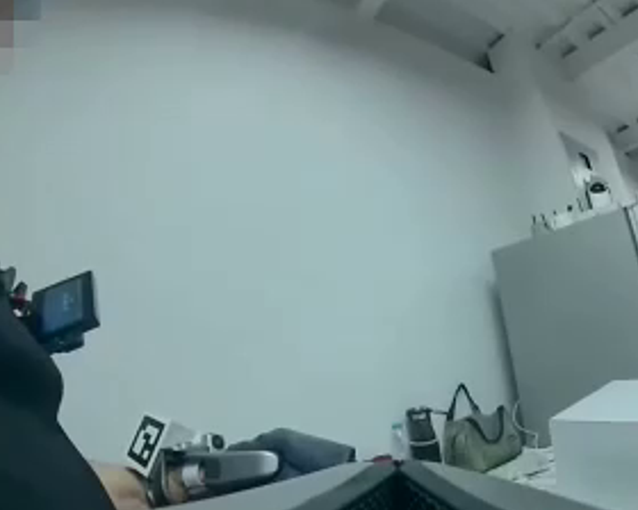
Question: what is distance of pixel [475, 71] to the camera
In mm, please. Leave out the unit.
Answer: 1779

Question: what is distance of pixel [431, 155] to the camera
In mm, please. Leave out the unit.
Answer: 1395

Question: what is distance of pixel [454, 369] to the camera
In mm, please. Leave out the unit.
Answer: 1102

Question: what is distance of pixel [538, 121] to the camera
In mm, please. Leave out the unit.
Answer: 1565

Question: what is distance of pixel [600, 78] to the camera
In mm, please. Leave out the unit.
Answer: 2004

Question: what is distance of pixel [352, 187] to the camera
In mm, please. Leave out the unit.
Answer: 1188

